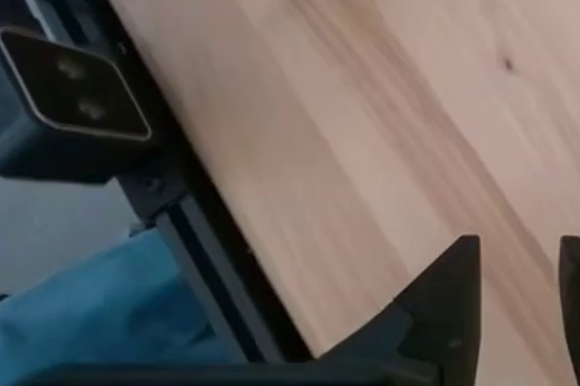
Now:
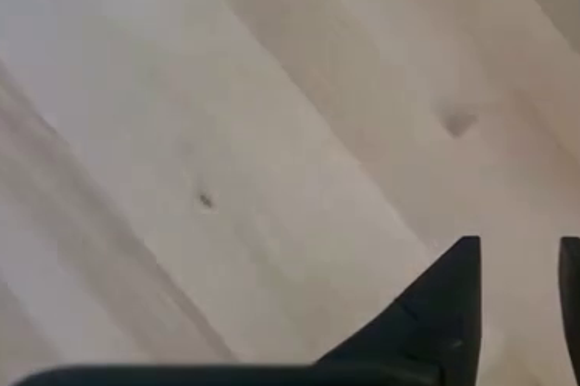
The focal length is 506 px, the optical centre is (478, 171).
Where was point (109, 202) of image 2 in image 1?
[412, 63]
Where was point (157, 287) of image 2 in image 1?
[459, 157]
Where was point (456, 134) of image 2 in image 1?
out of view
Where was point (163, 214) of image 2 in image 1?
[464, 78]
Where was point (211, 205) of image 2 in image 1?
[514, 71]
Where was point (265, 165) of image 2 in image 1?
[574, 24]
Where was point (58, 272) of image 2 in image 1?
[369, 133]
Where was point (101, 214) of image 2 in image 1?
[405, 76]
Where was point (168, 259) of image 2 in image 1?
[469, 128]
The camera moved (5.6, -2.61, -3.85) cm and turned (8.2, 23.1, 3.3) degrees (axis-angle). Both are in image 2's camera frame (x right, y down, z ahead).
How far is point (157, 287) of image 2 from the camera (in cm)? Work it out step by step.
Same point in image 1: (459, 157)
Lens distortion: small
Without the rotation = (459, 157) rotated by (-8.2, -23.1, -3.3) degrees = (240, 241)
Parallax in x = 240 - 157 = 83 px
Pixels from centre = 240 - 478 = -238 px
Depth = (focal length × move right - pixels from centre × move ahead) / parallax = (506 × 5.6 - (-238) × (-3.85)) / 83 = (2833.6 - 916.3) / 83 = 1917.3 / 83 = 23.1 cm
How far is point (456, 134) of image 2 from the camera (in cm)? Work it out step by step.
Same point in image 1: out of view, so can't triangulate
Estimated depth ≈ 27.3 cm
